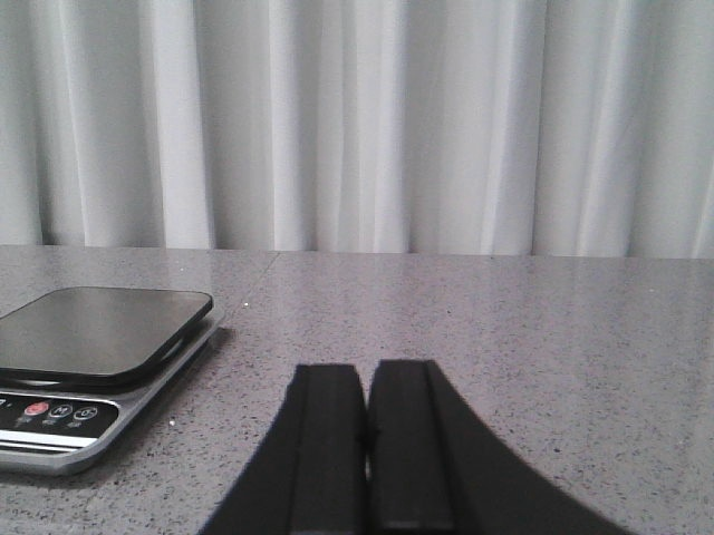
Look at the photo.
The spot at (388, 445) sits 3.2 in from the camera.
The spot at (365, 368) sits 16.2 in from the camera.
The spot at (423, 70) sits 27.0 in from the camera.
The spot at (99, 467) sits 11.7 in from the camera.
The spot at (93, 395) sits 12.8 in from the camera.
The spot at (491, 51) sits 26.5 in from the camera.
